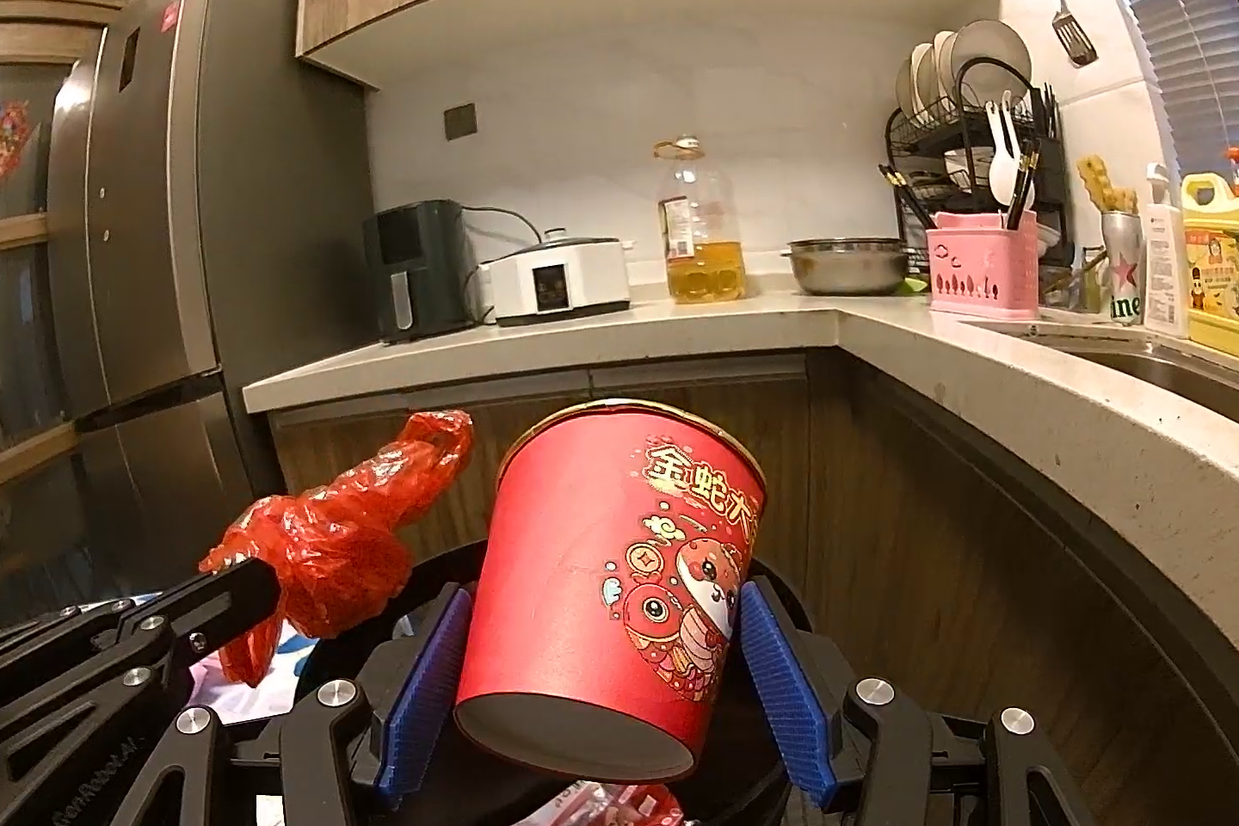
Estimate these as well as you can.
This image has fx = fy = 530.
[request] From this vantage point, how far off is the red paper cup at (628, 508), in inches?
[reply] 4.5 in
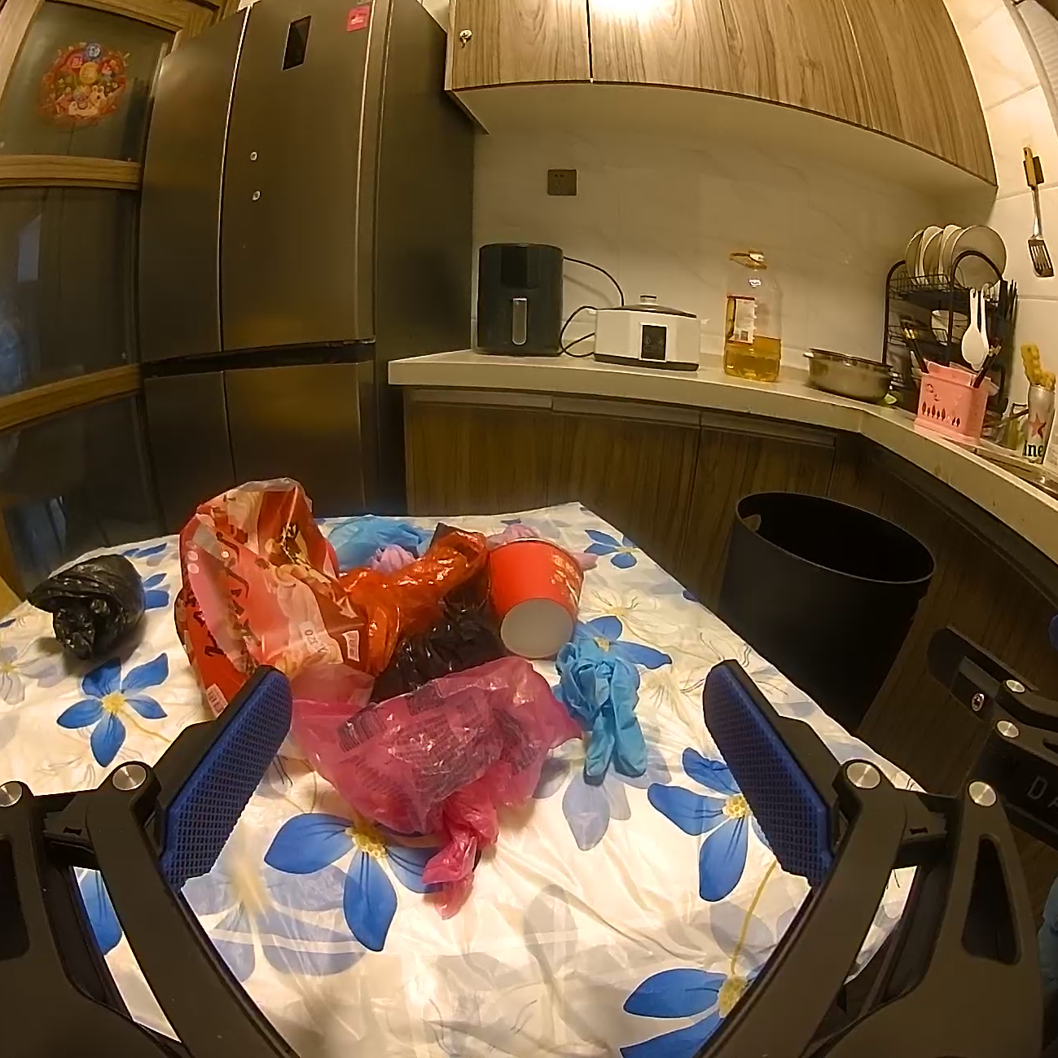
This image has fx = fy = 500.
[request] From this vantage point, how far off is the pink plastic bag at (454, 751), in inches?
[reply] 7.9 in
